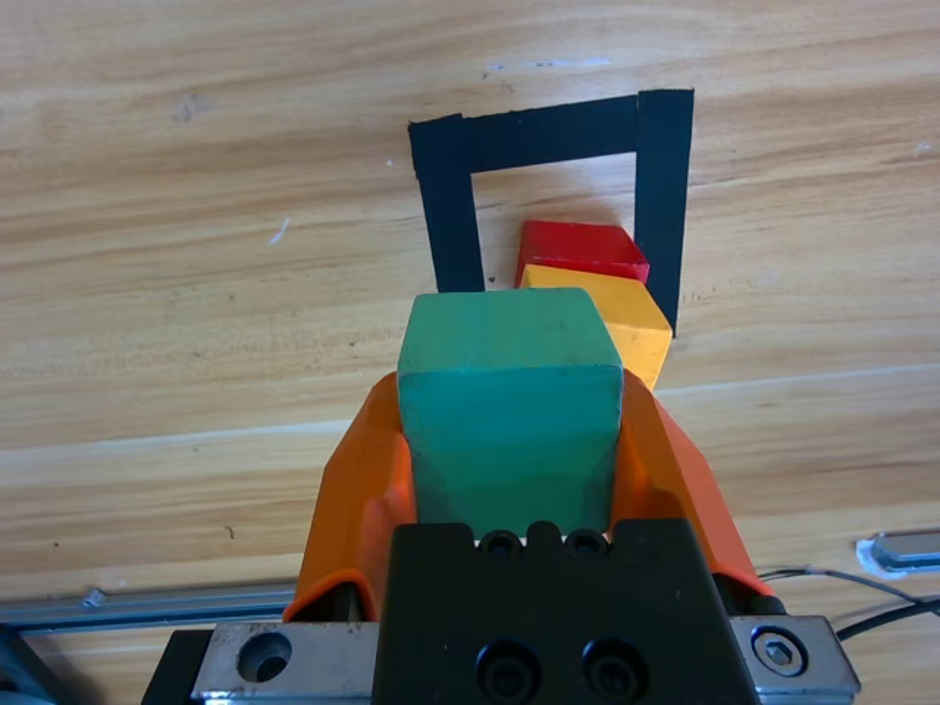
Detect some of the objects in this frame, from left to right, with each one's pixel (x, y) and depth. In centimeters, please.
- red block: [594, 248]; 20.5 cm
- yellow block: [642, 335]; 16.4 cm

